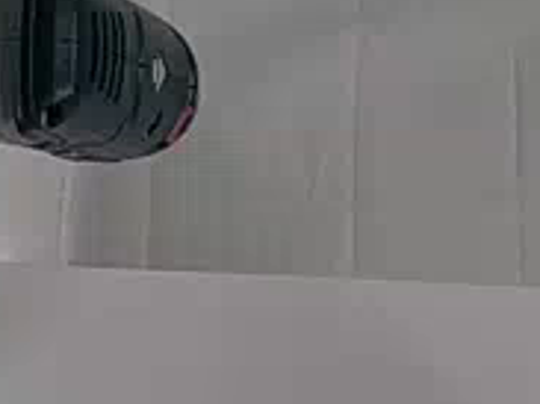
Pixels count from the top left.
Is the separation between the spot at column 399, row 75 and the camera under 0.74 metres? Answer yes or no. no
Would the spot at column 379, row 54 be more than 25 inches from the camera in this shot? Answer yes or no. yes
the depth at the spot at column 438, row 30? 982 millimetres
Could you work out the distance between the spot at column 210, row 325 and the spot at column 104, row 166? 625 millimetres
